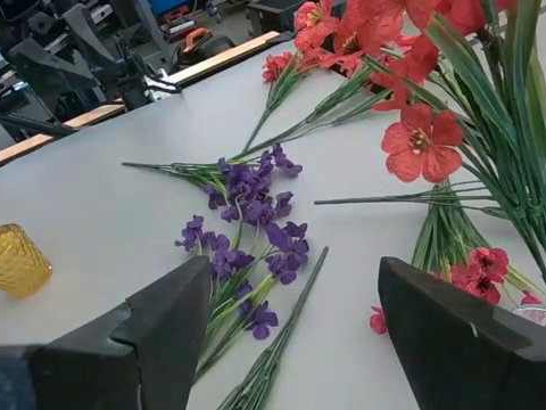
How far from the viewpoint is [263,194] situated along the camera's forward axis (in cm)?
46.4

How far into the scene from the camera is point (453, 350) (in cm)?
7.2

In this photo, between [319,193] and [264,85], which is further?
[264,85]

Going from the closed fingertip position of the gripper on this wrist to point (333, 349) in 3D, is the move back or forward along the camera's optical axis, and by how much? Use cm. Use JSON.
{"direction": "forward", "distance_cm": 20.4}

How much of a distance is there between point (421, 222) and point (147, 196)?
0.385 m

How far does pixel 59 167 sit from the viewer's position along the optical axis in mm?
703

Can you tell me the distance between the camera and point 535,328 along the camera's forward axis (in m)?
0.067

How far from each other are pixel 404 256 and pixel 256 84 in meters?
0.502

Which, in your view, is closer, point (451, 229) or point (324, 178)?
point (451, 229)

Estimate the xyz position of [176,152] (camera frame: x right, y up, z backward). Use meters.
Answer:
(-0.164, 0.090, -0.624)

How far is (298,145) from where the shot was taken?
55.0cm

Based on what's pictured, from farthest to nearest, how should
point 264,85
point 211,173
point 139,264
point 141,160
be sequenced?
point 264,85 > point 141,160 > point 211,173 > point 139,264

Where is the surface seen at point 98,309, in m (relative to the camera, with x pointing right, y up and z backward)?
(-0.201, -0.120, -0.415)

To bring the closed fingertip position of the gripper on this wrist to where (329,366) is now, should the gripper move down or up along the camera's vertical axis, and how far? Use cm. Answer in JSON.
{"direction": "down", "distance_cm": 11.4}

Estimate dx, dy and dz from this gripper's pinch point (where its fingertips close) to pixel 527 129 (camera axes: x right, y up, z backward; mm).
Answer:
(103, 52, -52)

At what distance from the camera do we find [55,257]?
19.79 inches

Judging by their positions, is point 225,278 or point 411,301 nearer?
point 411,301

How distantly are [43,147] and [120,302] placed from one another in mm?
553

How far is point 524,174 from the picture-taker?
17.2 centimetres

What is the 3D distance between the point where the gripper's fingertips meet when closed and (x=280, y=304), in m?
0.261

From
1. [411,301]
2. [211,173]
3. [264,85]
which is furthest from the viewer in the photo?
[264,85]

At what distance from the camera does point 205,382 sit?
1.050 ft

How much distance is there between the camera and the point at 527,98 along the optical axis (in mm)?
156

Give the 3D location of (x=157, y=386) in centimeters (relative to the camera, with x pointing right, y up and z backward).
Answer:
(-2.1, -3.3, -6.5)

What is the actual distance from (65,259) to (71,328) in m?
0.127
